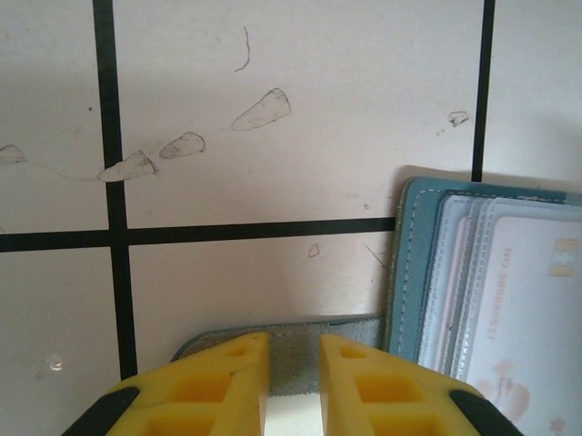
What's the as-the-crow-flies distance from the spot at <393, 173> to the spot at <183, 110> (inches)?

The distance separating the spot at <393, 173> and the spot at <183, 110> is roughly 2.3 in.

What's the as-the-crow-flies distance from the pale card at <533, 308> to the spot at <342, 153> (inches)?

The distance separating the pale card at <533, 308> and the spot at <342, 153> is roughly 3.1 in.

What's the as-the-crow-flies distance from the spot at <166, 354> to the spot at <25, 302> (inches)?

The distance separating the spot at <166, 354> and the spot at <25, 302> is roughly 1.3 in.

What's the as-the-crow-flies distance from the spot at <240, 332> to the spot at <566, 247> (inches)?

The distance separating the spot at <240, 332> and the spot at <566, 247> is roughly 4.2 in.

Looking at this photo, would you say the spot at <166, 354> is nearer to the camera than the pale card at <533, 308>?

yes

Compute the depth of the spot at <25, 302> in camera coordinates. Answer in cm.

In this image, the depth of the spot at <25, 302> is roughly 8.0 cm.

